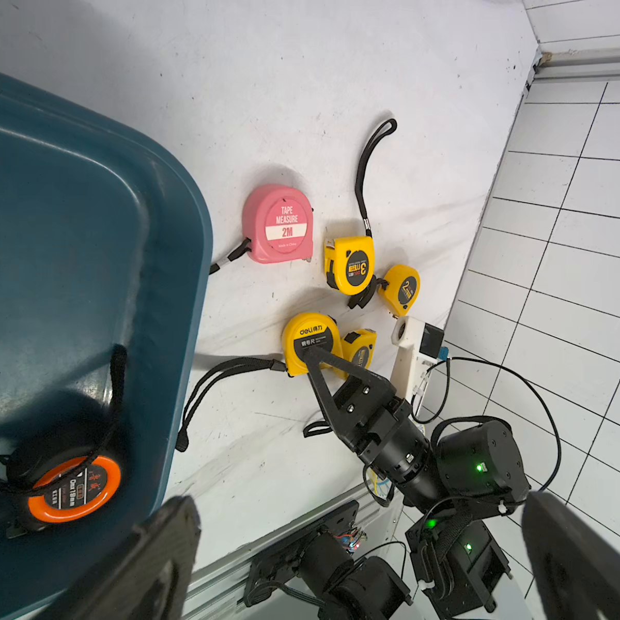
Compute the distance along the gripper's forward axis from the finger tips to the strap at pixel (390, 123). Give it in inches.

About 13.5 inches

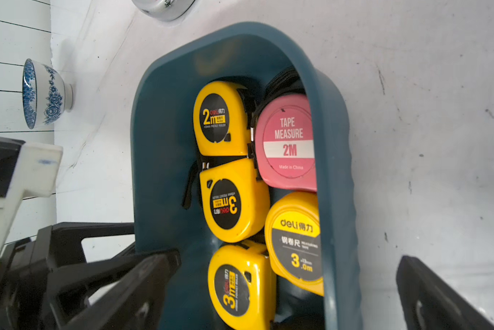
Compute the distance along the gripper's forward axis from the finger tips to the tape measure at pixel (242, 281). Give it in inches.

About 1.7 inches

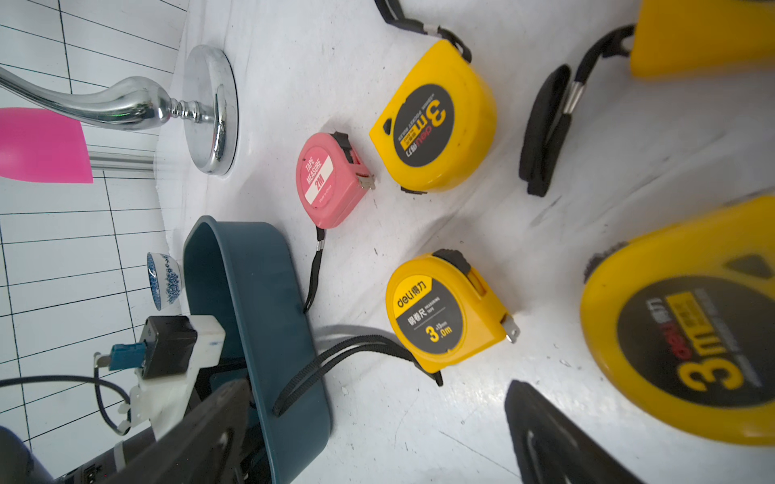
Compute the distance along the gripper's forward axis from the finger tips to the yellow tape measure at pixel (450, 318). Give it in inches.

About 1.6 inches

